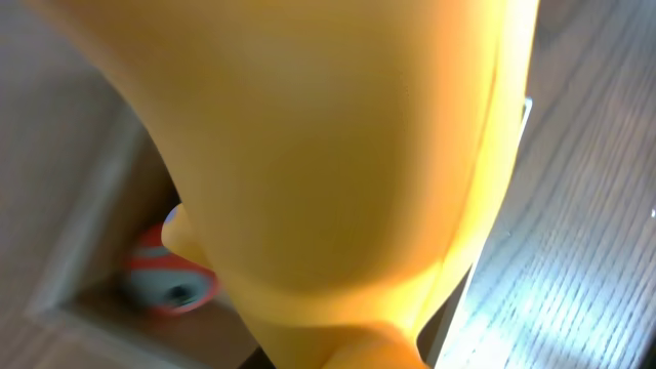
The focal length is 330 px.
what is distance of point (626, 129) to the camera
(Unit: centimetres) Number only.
25.8
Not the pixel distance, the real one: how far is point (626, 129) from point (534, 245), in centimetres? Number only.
11.9
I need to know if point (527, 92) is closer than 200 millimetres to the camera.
No
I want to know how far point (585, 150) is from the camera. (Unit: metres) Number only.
0.257
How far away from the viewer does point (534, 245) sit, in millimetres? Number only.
251
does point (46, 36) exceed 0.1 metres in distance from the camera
Yes
